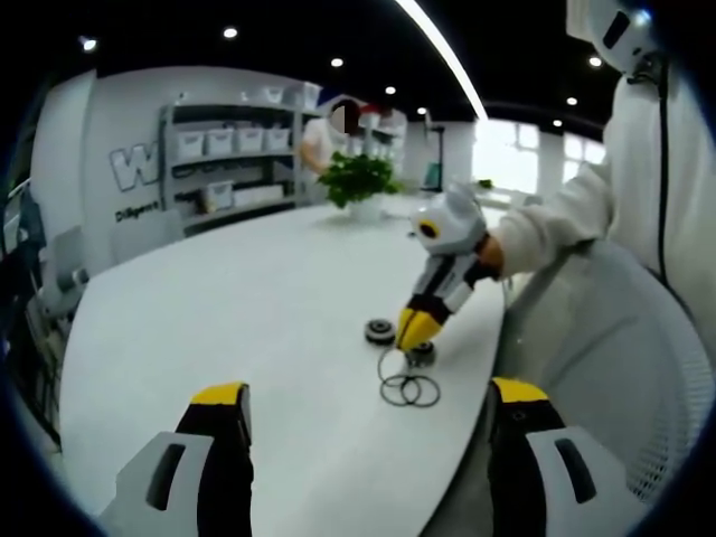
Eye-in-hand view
1. Is the distance from the camera to the surface at (382, 177) greater than the distance to the surface at (269, 105)? (yes/no)
No.
2. Is the distance from the camera to the surface at (351, 326) greater than the distance to the surface at (392, 363)? (yes/no)
Yes.
3. Is the distance from the camera to the surface at (437, 413) greater than the distance to the surface at (526, 345)? (yes/no)
No.
4. How far off is the surface at (265, 429) from whoever took this picture, in cm?
18.2
